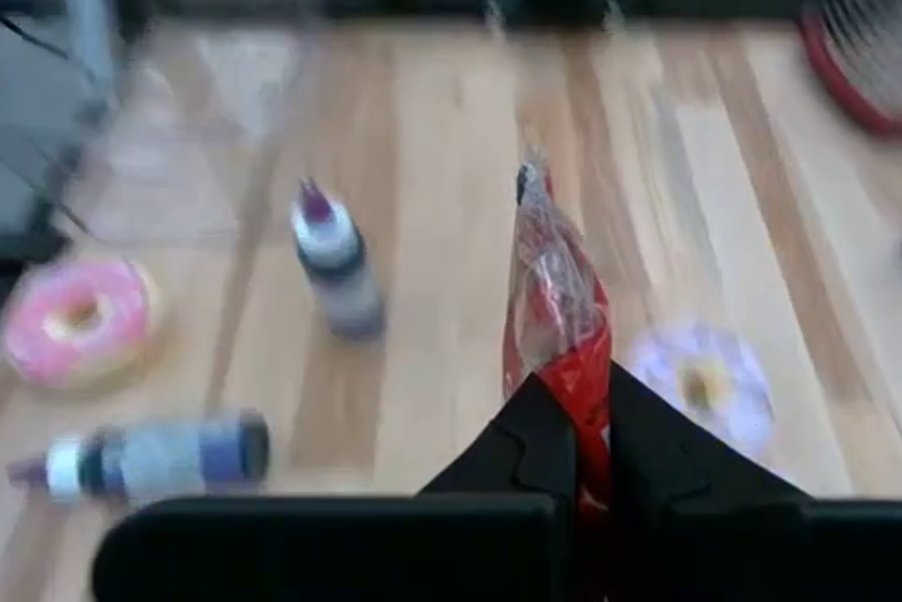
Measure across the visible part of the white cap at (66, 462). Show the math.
Physical span ≈ 3.1 cm
Endpoints: (66, 437), (66, 501)
Span in pixels = 501 − 437 = 64 px
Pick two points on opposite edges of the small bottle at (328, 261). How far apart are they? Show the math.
Physical span ≈ 3.1 cm
Endpoints: (306, 269), (364, 250)
Span in pixels = √((364 − 306)² + (269 − 250)²) = 61 px
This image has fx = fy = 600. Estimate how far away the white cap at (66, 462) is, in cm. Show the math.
Depth = focal length × physical span ÷ span in pixels = 600 × 3.1 ÷ 64 = 29.1 cm
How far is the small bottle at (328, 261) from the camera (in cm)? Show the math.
Depth = focal length × physical span ÷ span in pixels = 600 × 3.1 ÷ 61 = 30.5 cm
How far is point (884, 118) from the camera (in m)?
0.473
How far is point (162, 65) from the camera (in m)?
0.499
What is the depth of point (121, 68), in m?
0.481
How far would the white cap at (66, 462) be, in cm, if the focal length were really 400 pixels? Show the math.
Depth = focal length × physical span ÷ span in pixels = 400 × 3.1 ÷ 64 = 19.4 cm
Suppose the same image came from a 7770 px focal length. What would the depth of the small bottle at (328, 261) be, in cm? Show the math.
Depth = focal length × physical span ÷ span in pixels = 7770 × 3.1 ÷ 61 = 394.9 cm
